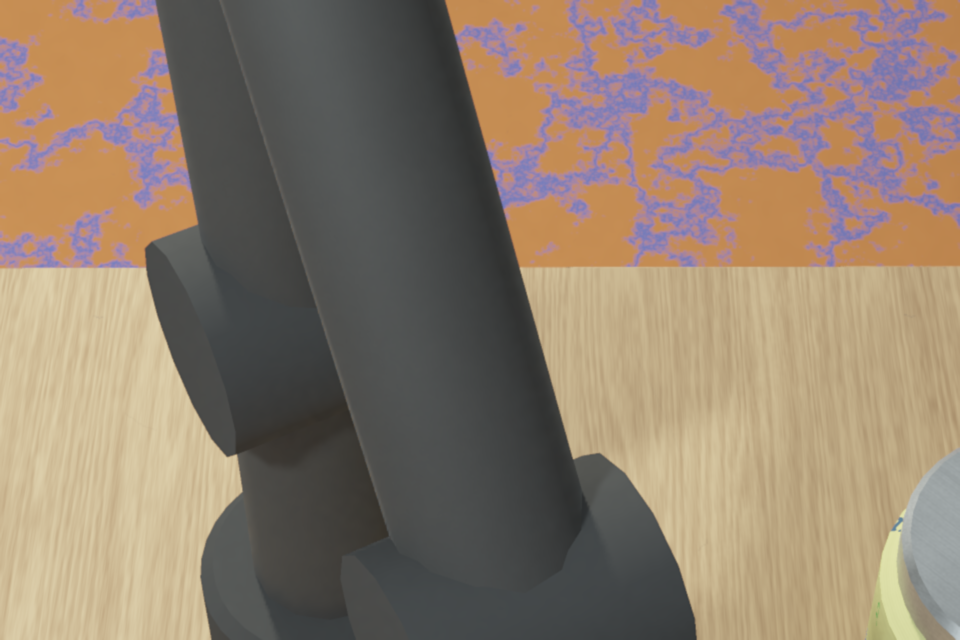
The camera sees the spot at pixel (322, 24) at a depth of 44.8 cm.
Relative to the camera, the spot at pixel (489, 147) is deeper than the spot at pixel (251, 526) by 143.5 cm.
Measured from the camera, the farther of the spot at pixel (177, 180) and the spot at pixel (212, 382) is the spot at pixel (177, 180).
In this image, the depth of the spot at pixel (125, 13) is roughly 219.1 cm.
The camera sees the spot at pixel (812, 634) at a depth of 67.8 cm.
